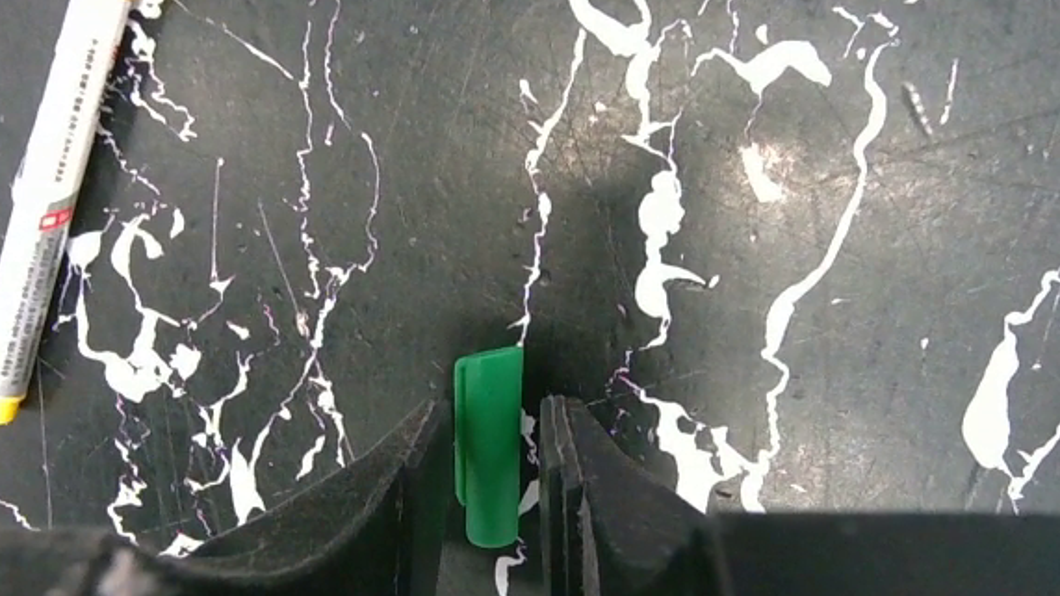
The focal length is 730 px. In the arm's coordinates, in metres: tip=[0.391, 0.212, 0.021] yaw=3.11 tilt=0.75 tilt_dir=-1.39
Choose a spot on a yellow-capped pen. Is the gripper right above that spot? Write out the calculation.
Yellow-capped pen: pixel (56, 155)
Spot straight below the gripper: (494, 410)
Gap right in the picture ≈ -0.090 m
Gap up in the picture ≈ 0.051 m
Picture right, in the arm's axes = (cos(yaw), sin(yaw)) = (cos(3.11), sin(3.11)) = (-1.000, 0.032)
Picture up, in the arm's axes = (-sin(yaw), cos(yaw)) = (-0.032, -1.000)
Move = gap right * picture right + gap up * picture up = -0.090 * (-1.000, 0.032) + 0.051 * (-0.032, -1.000) = (0.088, -0.054) m
Goal = tip + move = (0.391, 0.212) + (0.088, -0.054) = (0.479, 0.158) m
Length of the move = sqrt(0.088^2 + (-0.054)^2) = 0.103 m
Lined up (within 0.02 m)? 0.103 >= 0.02, so no
